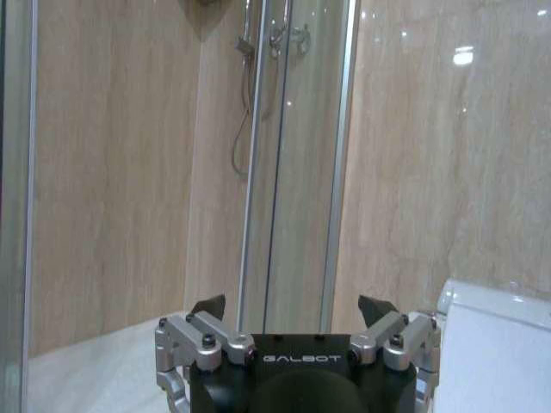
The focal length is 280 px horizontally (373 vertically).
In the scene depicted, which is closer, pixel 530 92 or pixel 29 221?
pixel 29 221

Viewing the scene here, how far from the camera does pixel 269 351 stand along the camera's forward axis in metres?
0.13

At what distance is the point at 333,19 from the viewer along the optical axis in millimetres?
1061

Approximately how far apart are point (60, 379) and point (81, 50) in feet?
3.06

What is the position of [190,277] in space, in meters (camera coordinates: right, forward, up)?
(-0.473, 1.498, -0.272)

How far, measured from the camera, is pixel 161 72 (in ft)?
4.43

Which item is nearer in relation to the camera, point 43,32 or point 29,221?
point 29,221

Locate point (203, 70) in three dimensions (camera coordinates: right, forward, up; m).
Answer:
(-0.401, 1.487, 0.555)

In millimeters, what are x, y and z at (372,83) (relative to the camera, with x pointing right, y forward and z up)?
(329, 990, 335)

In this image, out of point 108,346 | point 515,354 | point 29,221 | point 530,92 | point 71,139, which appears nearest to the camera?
point 515,354

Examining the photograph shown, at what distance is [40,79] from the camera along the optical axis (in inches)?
38.18

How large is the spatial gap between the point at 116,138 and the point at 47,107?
0.813 feet

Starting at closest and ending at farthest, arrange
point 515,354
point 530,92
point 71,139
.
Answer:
1. point 515,354
2. point 530,92
3. point 71,139

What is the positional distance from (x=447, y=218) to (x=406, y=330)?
845mm

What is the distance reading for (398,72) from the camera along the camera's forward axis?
943mm

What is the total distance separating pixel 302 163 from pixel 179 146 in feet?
2.30

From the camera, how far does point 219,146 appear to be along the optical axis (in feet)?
4.60

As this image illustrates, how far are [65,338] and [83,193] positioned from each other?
446 mm

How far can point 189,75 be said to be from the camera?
1.47 metres

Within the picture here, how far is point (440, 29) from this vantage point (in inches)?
34.49

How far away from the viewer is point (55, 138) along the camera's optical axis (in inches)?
40.80

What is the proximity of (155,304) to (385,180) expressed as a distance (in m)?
1.19
